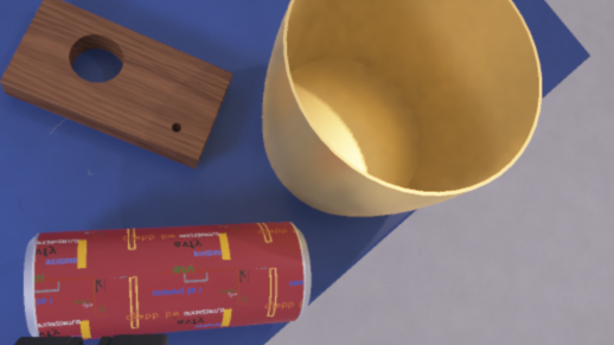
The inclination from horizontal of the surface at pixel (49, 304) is 23 deg.
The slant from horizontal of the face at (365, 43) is 79 deg.
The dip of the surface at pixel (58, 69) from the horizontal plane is 0 deg.
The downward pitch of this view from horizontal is 67 deg.
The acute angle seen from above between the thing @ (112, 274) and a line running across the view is 6 deg.
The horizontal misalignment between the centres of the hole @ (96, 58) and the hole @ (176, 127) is 2 inches.
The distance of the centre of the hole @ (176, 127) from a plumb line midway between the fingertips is 5 inches.
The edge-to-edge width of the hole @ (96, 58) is 1 inch.
